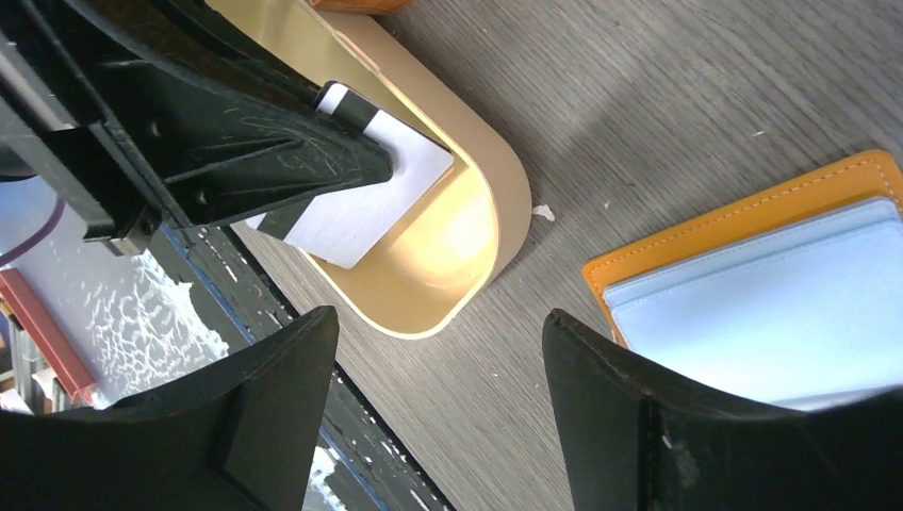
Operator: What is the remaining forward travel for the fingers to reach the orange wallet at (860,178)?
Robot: 25 millimeters
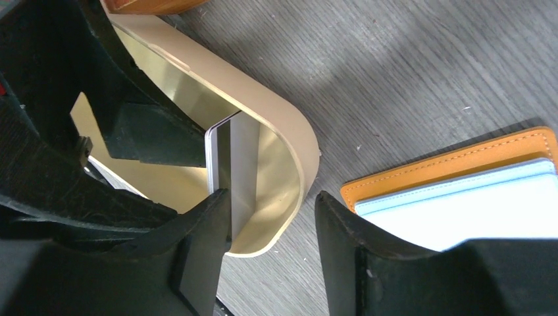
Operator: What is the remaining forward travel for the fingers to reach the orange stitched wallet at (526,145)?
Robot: 6 millimeters
